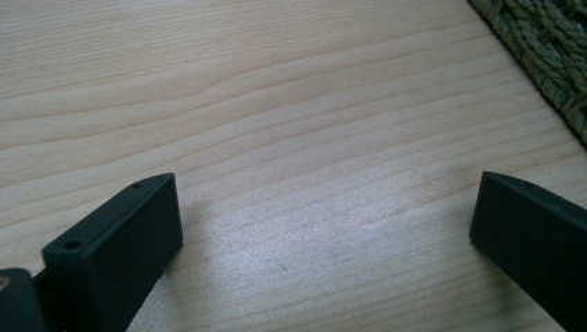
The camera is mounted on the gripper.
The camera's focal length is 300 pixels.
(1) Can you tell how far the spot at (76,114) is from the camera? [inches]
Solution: I'd estimate 5.9 in.
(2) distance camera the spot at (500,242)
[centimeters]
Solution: It's 8.6 cm away.
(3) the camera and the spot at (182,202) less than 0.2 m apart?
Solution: yep
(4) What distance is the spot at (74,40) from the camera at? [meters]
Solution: About 0.170 m.
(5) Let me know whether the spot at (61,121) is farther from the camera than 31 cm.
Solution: nope
